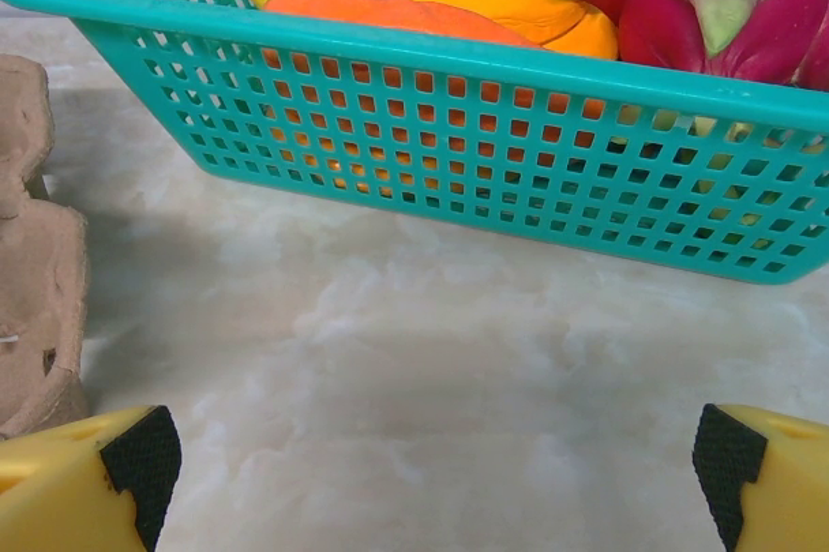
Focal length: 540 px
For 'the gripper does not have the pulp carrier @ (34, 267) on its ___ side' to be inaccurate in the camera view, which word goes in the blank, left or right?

Left.

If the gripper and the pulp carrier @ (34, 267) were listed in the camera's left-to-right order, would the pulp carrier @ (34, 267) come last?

No.

